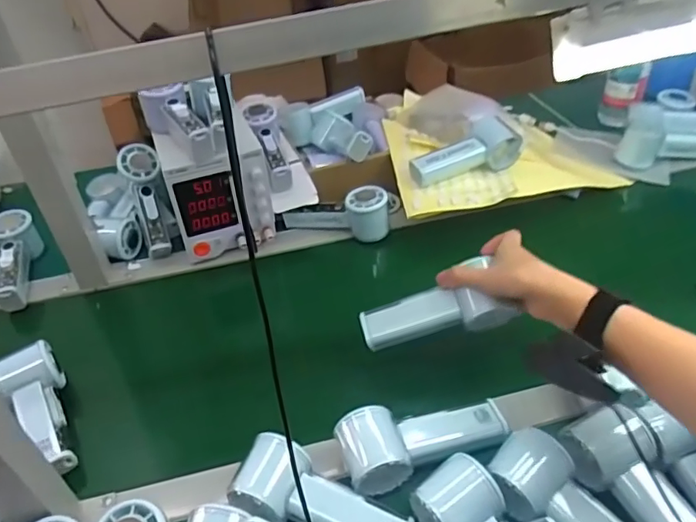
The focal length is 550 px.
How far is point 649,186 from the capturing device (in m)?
0.858

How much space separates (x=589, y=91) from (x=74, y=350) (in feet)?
3.310

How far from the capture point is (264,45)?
0.301 metres

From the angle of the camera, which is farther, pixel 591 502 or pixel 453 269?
pixel 453 269

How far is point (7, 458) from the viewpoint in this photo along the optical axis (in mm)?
386

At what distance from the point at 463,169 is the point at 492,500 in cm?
46.5

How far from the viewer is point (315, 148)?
898mm

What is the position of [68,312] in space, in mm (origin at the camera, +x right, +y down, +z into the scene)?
(-398, 74, 764)

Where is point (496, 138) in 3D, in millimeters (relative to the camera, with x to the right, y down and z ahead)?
(207, -171, 773)

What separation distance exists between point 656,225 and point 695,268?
0.351 feet

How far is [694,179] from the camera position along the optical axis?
0.927 metres

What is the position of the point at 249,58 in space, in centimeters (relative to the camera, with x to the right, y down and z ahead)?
(-5.5, -11.3, 30.3)

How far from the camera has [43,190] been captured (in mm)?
625

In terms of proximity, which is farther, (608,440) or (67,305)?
(67,305)

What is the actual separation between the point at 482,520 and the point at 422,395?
0.386 meters

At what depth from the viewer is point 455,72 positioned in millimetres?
2172

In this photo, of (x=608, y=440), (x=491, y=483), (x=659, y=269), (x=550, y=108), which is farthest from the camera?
(x=550, y=108)

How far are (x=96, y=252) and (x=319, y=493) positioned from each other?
17.48 inches

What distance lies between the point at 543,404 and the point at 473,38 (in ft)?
5.748

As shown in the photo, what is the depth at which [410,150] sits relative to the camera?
2.652 ft

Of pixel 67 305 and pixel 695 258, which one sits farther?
pixel 695 258

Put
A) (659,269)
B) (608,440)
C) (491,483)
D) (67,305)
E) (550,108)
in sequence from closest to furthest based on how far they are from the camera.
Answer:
(491,483) < (608,440) < (67,305) < (659,269) < (550,108)

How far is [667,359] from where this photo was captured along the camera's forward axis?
38.5 cm
